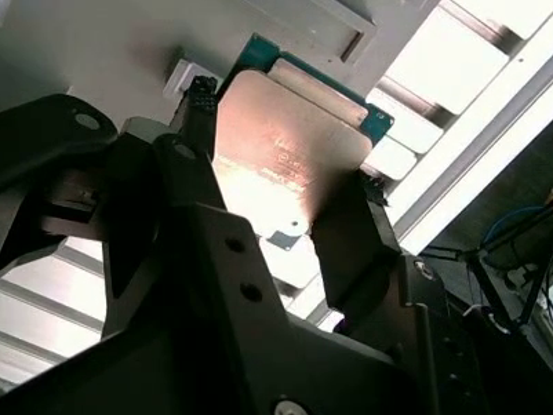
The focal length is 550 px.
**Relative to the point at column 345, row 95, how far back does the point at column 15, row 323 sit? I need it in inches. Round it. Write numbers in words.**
Six inches

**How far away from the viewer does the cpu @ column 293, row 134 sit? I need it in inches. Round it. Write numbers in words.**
Six inches

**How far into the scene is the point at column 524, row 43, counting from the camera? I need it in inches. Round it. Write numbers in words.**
Nine inches

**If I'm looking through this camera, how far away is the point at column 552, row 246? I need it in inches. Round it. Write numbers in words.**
Forty-two inches

